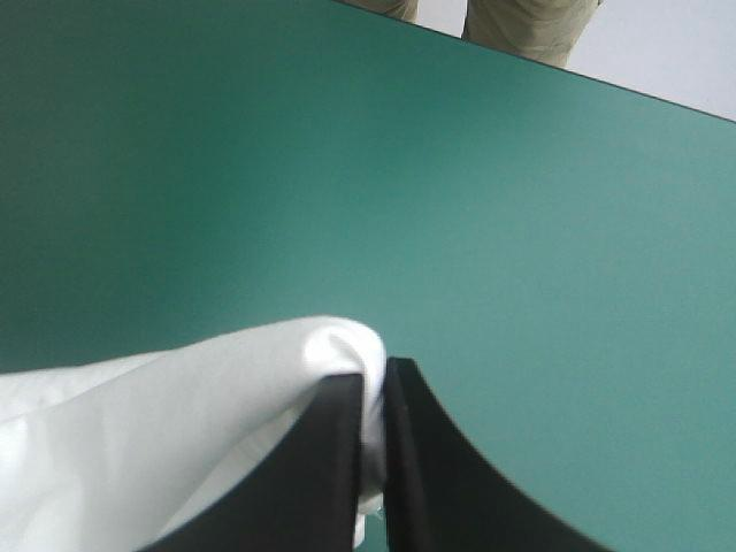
- Would the point at (x=600, y=301) be farther from the viewpoint than the point at (x=320, y=496)?
= Yep.
- Which sits in front relative to the camera, the point at (x=403, y=392) or the point at (x=100, y=47)?
= point at (x=403, y=392)
- What distance separates the point at (x=345, y=217) from the camera (cm)? A rough figure will do. Just the number.
= 34
- How far is the point at (x=668, y=130) from me, looking through this camera (cm)? A rough figure will do. Just the number.
= 40
